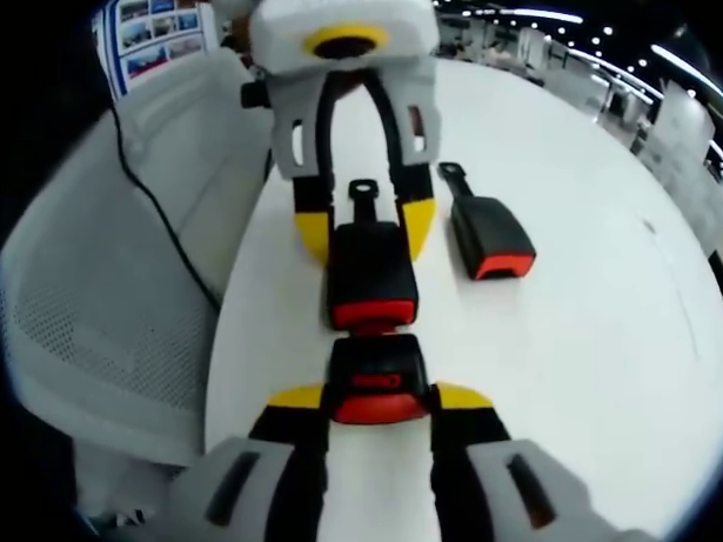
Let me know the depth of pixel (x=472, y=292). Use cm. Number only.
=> 16.5
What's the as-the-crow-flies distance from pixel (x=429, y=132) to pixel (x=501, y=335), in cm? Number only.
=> 13.6
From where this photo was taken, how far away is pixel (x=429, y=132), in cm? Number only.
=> 12.0
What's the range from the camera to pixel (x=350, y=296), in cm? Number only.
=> 13.2
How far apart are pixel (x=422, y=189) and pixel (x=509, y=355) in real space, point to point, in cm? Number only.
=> 12.0
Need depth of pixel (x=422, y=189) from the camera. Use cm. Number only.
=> 13.7
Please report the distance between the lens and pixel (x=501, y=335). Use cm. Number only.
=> 14.5
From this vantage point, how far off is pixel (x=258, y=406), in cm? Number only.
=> 12.8
